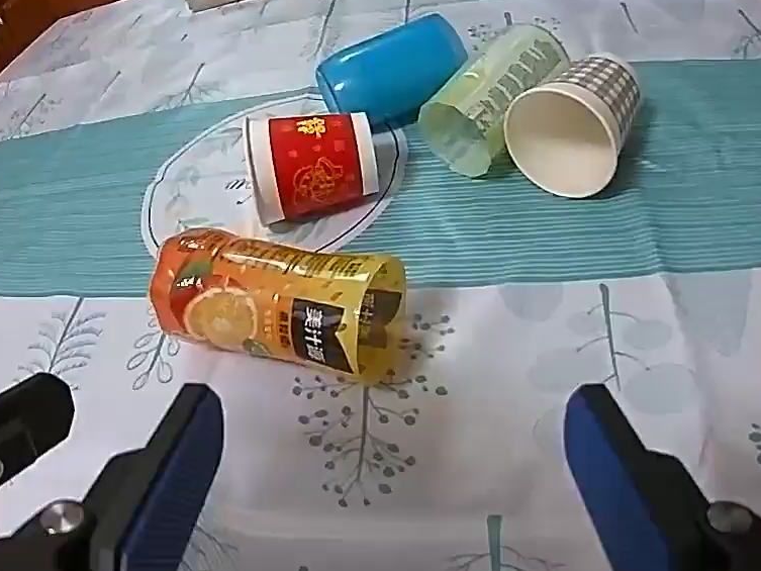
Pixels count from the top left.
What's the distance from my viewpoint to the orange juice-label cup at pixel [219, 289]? about 288 mm
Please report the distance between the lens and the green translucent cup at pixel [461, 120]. about 363 mm
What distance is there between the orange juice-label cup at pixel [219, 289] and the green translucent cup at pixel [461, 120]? about 172 mm
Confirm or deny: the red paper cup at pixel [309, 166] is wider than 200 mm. no
